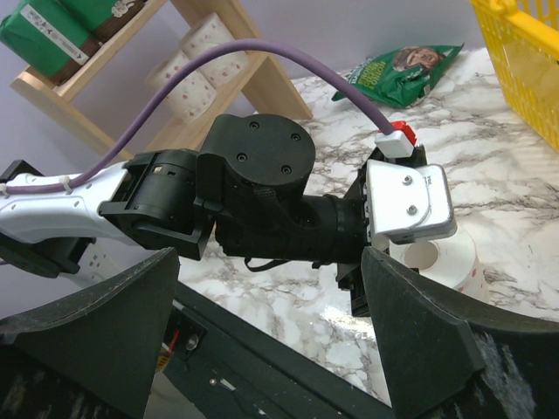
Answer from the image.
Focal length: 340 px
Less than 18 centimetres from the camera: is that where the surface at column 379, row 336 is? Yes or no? yes
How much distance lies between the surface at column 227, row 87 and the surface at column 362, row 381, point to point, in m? 0.630
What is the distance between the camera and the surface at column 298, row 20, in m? 0.903
